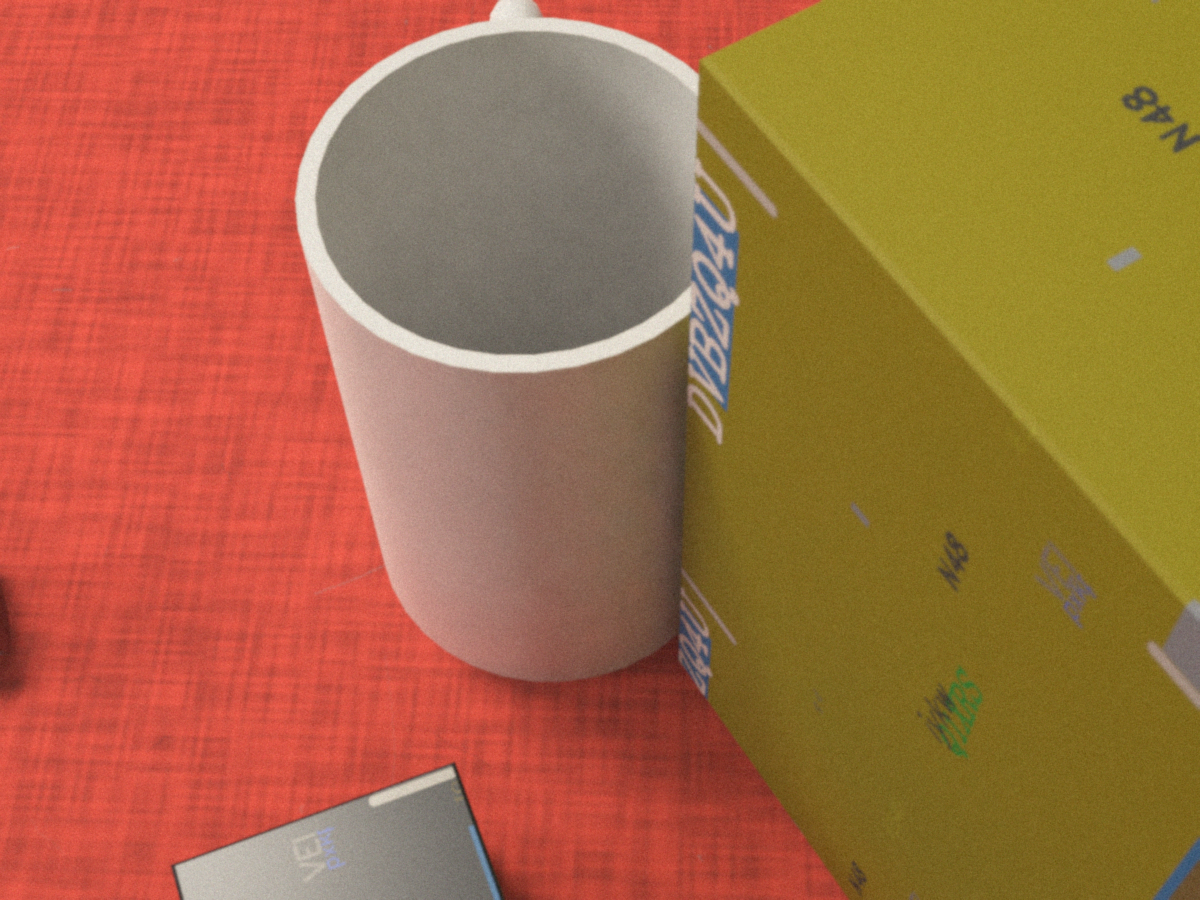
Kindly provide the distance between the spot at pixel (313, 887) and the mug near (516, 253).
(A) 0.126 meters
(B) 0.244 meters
(A) 0.126 meters
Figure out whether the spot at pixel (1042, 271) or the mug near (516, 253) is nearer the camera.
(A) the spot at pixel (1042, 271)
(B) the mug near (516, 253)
(A) the spot at pixel (1042, 271)
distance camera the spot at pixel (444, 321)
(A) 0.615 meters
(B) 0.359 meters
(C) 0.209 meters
(B) 0.359 meters
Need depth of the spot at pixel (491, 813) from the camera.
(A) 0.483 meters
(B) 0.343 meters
(B) 0.343 meters
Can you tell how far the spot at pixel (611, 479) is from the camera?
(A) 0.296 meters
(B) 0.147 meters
(A) 0.296 meters
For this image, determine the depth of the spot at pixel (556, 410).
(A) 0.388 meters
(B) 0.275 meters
(B) 0.275 meters
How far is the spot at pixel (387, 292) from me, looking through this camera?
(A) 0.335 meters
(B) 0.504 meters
(A) 0.335 meters
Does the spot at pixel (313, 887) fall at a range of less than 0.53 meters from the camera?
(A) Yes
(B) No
(A) Yes
